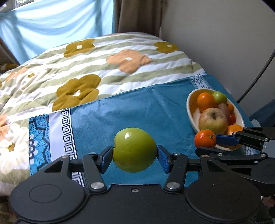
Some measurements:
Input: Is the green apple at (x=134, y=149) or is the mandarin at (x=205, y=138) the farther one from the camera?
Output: mandarin
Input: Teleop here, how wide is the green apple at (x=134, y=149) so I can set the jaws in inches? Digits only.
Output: 2
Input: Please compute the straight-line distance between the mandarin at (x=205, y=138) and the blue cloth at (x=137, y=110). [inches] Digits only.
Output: 7
